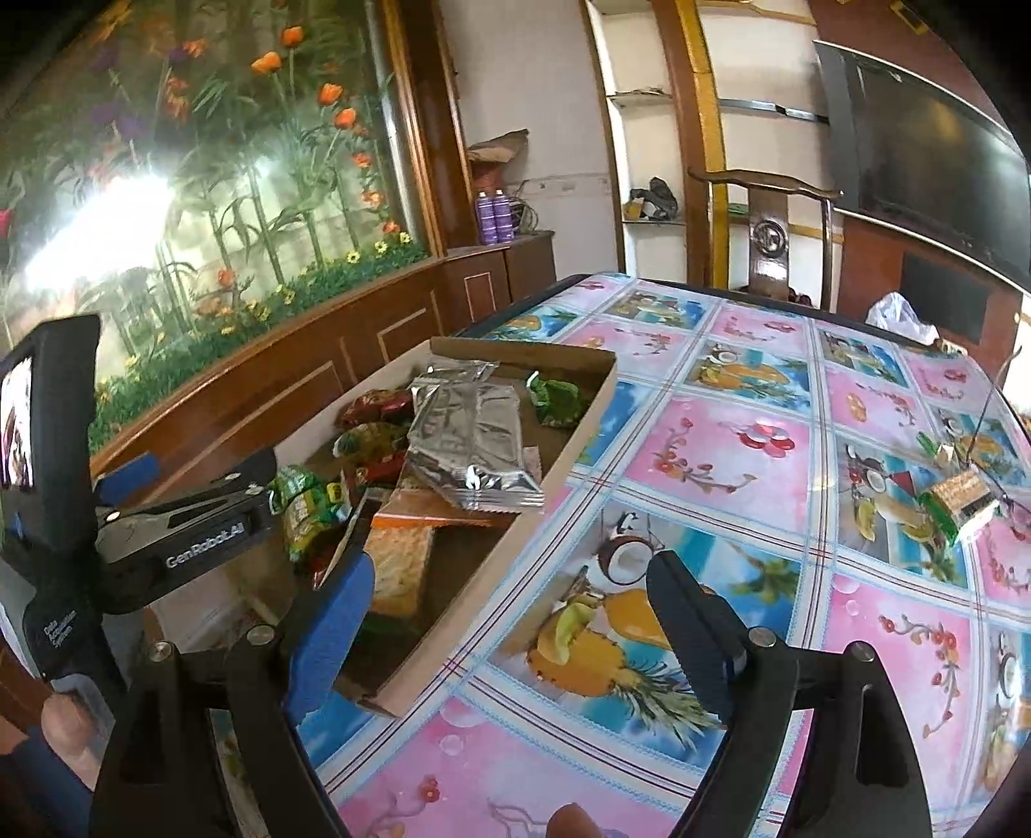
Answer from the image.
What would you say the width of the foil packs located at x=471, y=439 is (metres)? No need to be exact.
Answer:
0.06 m.
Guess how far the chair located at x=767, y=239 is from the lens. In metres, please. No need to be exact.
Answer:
0.82 m.
